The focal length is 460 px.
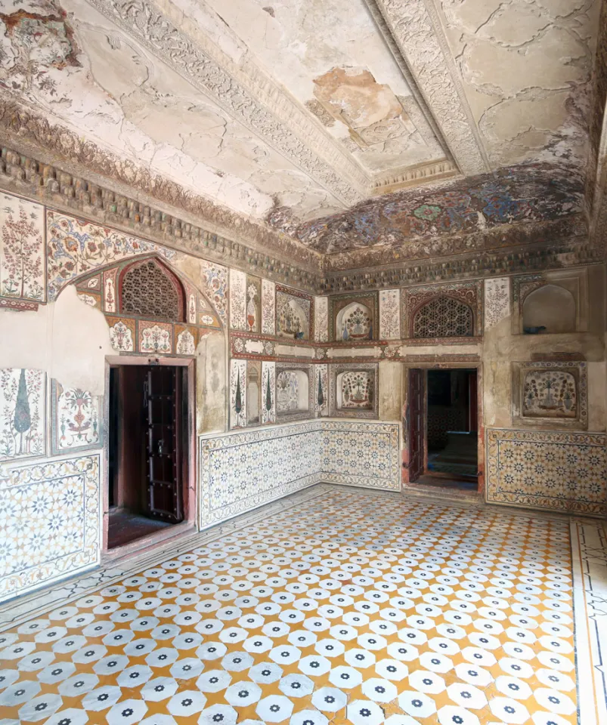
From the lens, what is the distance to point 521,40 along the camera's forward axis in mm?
2605

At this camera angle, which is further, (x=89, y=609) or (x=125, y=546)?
(x=125, y=546)

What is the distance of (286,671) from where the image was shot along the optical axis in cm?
234

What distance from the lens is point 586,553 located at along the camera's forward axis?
154 inches

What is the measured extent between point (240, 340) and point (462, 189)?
9.32 ft

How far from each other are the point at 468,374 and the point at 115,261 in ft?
29.2

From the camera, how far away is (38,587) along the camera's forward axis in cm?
314

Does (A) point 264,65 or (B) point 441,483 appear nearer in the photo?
(A) point 264,65

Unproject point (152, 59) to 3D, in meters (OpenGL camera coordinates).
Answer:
(-0.90, 1.80, -2.70)

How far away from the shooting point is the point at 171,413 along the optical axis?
459 centimetres

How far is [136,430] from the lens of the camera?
5.18 m

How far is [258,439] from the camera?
5270 millimetres

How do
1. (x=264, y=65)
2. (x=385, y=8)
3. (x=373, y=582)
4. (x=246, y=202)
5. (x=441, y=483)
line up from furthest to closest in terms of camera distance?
1. (x=441, y=483)
2. (x=246, y=202)
3. (x=373, y=582)
4. (x=264, y=65)
5. (x=385, y=8)

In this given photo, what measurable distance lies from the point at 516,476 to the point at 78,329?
4.83 m

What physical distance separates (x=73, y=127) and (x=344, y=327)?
4178 millimetres

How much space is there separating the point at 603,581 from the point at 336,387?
3.87m

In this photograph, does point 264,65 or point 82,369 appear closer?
point 264,65

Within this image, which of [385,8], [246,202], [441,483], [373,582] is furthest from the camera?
[441,483]

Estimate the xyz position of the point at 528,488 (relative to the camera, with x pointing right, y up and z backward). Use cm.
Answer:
(259, -145, -523)

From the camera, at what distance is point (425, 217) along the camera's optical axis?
17.4 ft

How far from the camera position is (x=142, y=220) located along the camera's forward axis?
3934 millimetres

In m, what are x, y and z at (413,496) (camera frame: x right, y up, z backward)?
(1.41, -1.73, -5.86)

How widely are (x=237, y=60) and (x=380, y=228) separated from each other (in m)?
3.18
